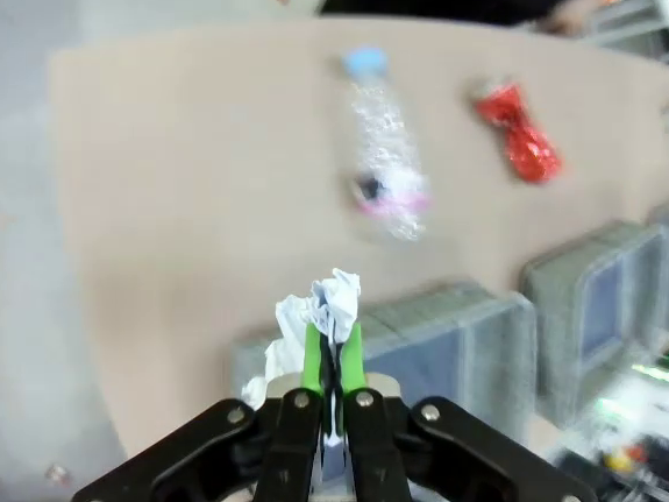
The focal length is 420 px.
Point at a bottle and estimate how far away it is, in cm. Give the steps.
Position in the image: (391, 186)
Edges: (347, 55), (408, 239)
Apparent size = sqrt((408 - 347)**2 + (239 - 55)**2) = 194 px
Physical size ~ 16.5 cm
Distance from the camera = focal length * physical size / apparent size = 420 * 16.5 / 194 = 35.7 cm
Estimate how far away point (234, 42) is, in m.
0.333
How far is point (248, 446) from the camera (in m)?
0.100
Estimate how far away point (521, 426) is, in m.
0.390
